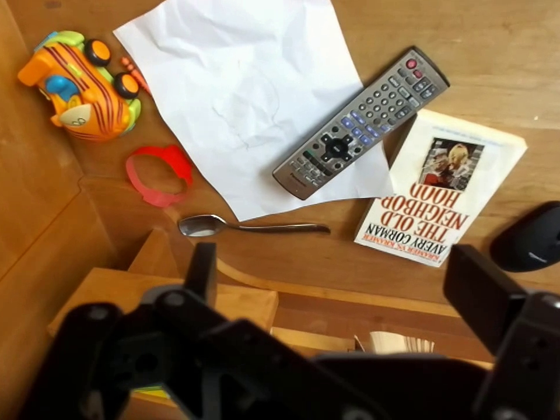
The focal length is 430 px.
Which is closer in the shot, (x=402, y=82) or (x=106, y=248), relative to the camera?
(x=402, y=82)

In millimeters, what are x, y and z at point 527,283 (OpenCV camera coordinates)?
(297, 89, 542)

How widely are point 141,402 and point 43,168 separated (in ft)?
0.997

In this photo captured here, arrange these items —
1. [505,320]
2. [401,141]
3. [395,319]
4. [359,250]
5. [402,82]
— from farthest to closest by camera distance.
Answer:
[395,319]
[359,250]
[401,141]
[402,82]
[505,320]

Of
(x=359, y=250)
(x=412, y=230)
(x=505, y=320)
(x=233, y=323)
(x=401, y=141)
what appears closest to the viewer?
(x=233, y=323)

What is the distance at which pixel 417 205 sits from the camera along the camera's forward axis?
0.476 m

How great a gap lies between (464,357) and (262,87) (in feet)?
1.466

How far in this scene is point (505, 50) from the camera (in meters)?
0.375

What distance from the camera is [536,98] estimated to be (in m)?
0.396

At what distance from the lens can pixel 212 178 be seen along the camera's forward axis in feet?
1.721

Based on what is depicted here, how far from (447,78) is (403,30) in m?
0.060

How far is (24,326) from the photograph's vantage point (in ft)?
1.580

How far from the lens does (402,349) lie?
15.31 inches

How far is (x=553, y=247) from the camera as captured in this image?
0.464m

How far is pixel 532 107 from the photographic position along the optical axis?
40.2cm

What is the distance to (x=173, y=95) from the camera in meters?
0.462

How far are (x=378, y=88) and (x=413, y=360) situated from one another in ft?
1.129

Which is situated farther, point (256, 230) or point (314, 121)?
point (256, 230)

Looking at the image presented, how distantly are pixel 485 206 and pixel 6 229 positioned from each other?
0.531 m

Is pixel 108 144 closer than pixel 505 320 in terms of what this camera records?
No

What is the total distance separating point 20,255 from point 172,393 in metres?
0.464

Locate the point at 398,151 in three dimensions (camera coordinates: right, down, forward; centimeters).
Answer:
(11.8, -5.8, 44.1)

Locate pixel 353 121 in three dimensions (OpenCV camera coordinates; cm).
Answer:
(7.1, -8.6, 42.5)
